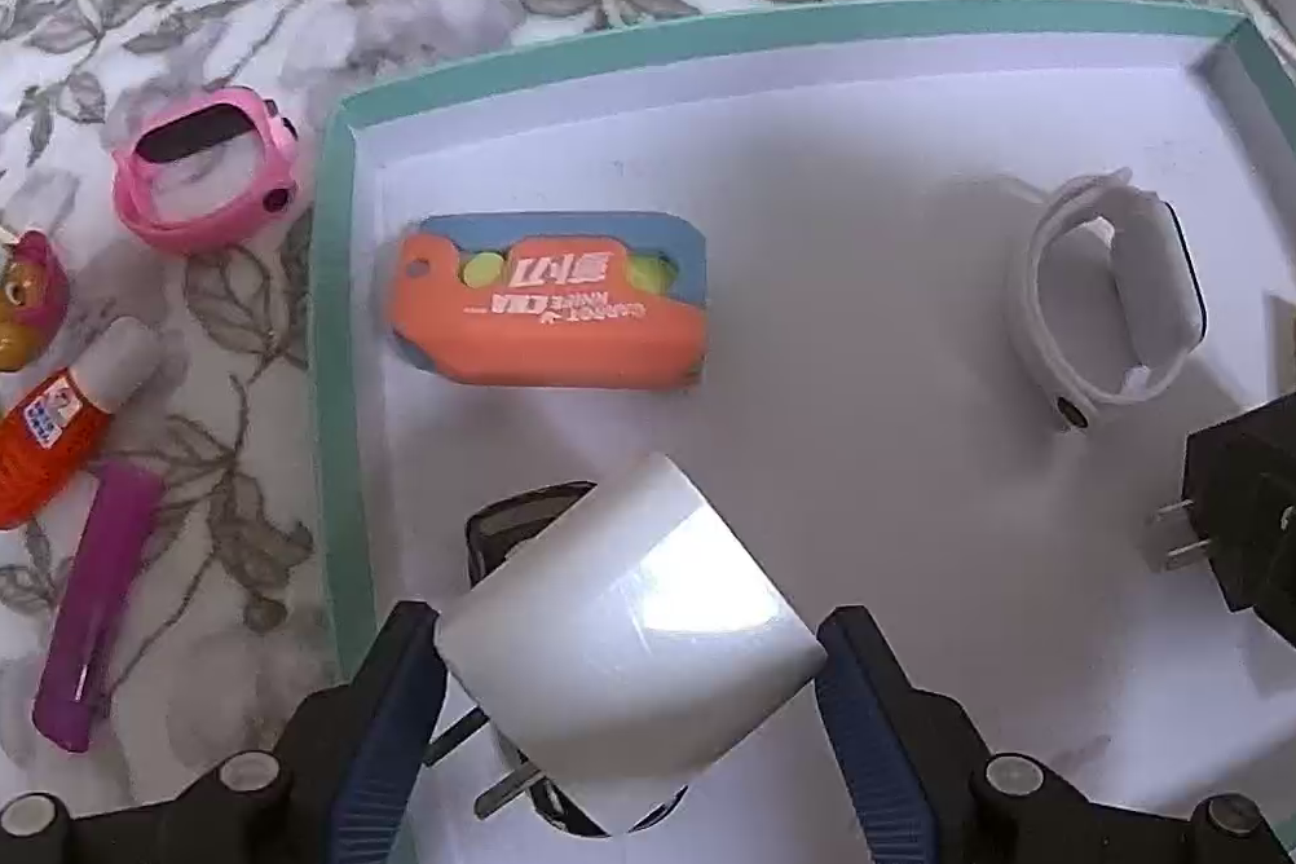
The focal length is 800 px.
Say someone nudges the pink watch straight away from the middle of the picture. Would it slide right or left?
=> Left
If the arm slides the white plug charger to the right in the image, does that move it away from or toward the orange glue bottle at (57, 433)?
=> Away from
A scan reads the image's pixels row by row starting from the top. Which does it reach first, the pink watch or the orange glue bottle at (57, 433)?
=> The pink watch
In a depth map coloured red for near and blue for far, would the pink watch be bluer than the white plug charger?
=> Yes
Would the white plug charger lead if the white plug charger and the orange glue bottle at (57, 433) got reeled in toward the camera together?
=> Yes
